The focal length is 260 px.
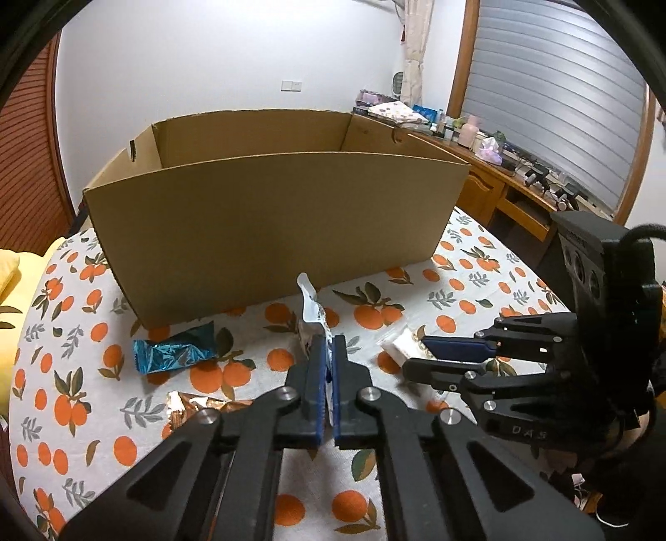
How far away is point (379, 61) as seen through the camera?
1.691 meters

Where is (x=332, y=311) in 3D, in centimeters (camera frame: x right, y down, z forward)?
(0.1, 2.9, 21.1)

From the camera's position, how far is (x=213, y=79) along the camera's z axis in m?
1.290

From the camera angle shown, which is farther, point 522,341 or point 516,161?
point 516,161

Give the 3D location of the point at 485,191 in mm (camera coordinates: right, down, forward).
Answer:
(839, -461, 1153)

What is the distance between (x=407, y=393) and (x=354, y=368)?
93 mm

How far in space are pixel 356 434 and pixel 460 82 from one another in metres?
2.210

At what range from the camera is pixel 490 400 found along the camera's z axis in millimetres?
103

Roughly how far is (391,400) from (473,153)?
66.86 inches

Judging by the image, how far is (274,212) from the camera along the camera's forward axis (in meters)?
0.151

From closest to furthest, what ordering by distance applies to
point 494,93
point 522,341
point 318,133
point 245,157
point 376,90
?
1. point 245,157
2. point 522,341
3. point 318,133
4. point 494,93
5. point 376,90

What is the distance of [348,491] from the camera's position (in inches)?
4.25

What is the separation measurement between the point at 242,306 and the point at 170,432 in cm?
11.4

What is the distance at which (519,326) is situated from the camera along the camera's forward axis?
0.500 ft

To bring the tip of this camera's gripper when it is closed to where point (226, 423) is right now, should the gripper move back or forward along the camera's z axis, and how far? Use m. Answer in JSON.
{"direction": "back", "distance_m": 0.065}

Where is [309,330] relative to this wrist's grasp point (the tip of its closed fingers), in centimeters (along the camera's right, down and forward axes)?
(-1.2, -0.5, 0.7)

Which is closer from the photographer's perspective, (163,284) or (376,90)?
(163,284)

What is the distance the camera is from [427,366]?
148mm

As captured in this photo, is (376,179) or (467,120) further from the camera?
(467,120)

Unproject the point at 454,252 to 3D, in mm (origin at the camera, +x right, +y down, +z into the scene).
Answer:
(163, -31, 310)

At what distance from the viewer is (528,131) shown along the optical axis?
109.6 centimetres

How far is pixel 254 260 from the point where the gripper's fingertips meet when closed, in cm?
8.0

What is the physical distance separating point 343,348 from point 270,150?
0.325m

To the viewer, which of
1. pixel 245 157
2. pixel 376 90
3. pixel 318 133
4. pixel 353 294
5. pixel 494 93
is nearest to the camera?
pixel 245 157

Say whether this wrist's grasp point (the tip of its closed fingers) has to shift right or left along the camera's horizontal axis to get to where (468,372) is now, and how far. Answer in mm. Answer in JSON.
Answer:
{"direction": "right", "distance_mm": 80}

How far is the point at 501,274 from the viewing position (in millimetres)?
291

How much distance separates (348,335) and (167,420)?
0.482 ft
